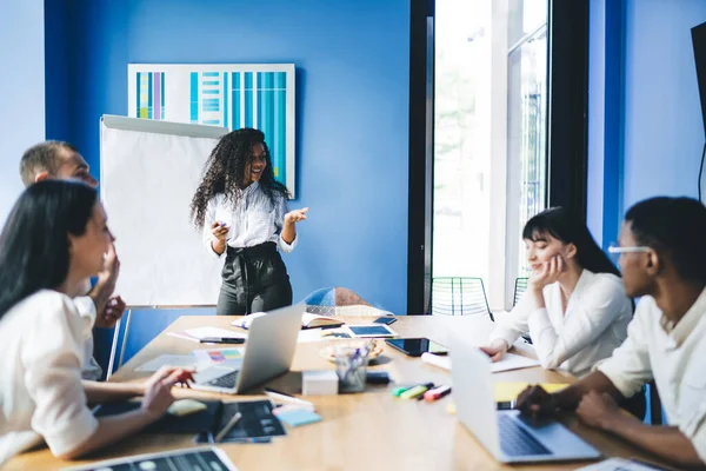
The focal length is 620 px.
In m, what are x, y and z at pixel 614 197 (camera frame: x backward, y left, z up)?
(-3.56, -1.50, 0.22)

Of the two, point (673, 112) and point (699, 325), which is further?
point (673, 112)

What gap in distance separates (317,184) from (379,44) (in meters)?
0.93

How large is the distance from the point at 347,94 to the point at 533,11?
1384mm

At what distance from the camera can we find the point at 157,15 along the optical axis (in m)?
3.76

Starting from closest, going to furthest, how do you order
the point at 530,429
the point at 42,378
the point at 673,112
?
1. the point at 42,378
2. the point at 530,429
3. the point at 673,112

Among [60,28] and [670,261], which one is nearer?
[670,261]

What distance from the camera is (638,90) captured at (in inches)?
131

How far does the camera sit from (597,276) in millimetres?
2053

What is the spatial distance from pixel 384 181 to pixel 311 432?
260 cm

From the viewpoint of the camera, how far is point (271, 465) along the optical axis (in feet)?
3.85

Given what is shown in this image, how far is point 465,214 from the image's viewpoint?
4086 millimetres

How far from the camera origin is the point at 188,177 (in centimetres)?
352

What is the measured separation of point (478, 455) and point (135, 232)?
106 inches

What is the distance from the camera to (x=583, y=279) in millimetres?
2078

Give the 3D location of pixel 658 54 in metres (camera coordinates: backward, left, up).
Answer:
(-3.15, -1.55, 0.91)

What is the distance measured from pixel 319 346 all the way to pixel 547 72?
263 centimetres

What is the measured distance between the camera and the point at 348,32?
3762 mm

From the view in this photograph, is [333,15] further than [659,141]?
Yes

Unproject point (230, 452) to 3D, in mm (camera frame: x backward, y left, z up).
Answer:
(-1225, 242, -427)

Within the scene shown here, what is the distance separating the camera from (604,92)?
3.53m

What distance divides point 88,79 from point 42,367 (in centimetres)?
308

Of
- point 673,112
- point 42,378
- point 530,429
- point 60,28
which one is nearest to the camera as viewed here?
point 42,378
